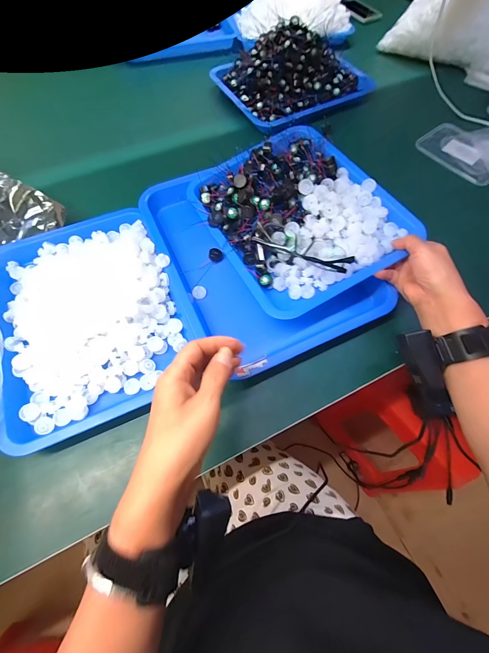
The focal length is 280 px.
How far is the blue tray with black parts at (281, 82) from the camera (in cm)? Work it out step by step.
Edges: (244, 115), (334, 50)
True span: about 24.4 cm
Span in the image = sqrt((334 - 244)^2 + (115 - 50)^2) = 111 px
Depth = focal length * true span / span in the image = 280 * 24.4 / 111 = 61.5 cm
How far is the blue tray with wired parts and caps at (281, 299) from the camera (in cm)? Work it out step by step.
Edges: (244, 284), (389, 193)
True span: about 26.5 cm
Span in the image = sqrt((389 - 244)^2 + (284 - 193)^2) = 171 px
Depth = focal length * true span / span in the image = 280 * 26.5 / 171 = 43.4 cm
